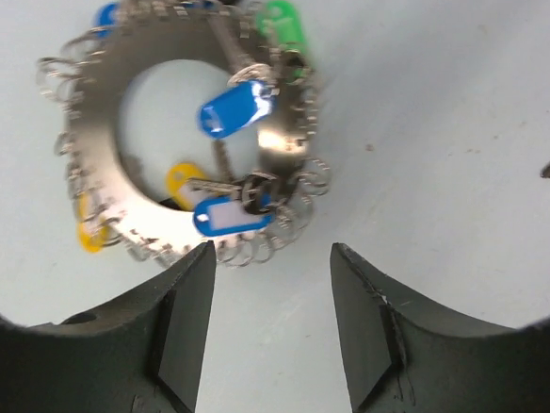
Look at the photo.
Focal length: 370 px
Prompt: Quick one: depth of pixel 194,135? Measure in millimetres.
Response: 230

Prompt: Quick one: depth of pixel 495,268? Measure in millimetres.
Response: 231

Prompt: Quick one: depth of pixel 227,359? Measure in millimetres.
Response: 252

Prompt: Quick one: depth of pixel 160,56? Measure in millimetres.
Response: 216

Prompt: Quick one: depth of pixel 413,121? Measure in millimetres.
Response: 223

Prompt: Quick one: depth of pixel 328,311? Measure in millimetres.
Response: 243

